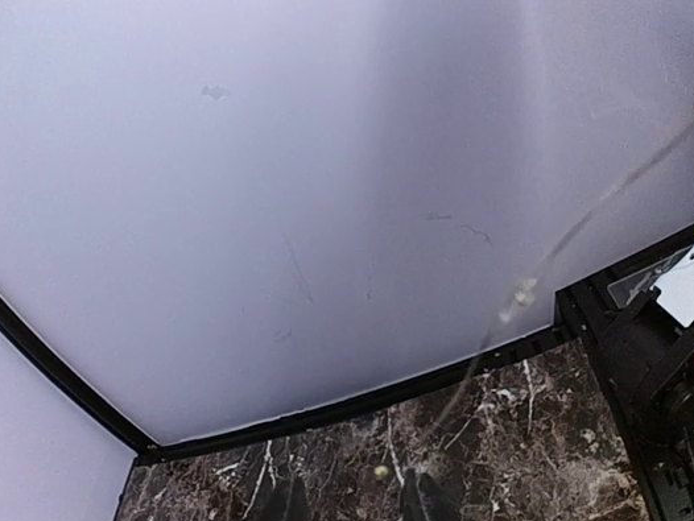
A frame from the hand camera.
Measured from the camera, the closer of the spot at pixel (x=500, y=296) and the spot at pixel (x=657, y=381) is the spot at pixel (x=657, y=381).
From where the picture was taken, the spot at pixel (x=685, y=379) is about 23.1cm away.
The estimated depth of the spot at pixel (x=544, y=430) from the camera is 39.2cm.
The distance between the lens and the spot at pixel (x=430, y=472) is 42.2cm.
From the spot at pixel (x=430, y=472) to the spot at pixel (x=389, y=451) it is 6.0cm.
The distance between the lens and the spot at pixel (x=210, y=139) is 41.9cm.
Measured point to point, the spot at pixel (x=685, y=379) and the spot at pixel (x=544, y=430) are 18.6cm apart.
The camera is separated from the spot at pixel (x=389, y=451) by 46.8cm.
